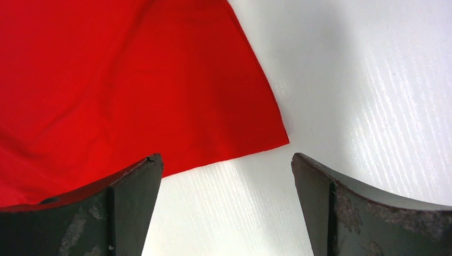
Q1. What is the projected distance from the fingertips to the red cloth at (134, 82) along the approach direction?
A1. 4.9 inches

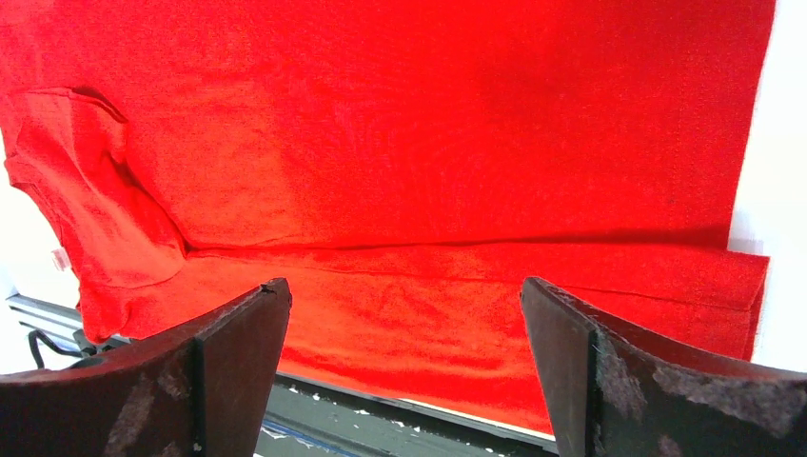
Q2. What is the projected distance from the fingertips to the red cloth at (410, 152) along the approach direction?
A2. 3.6 inches

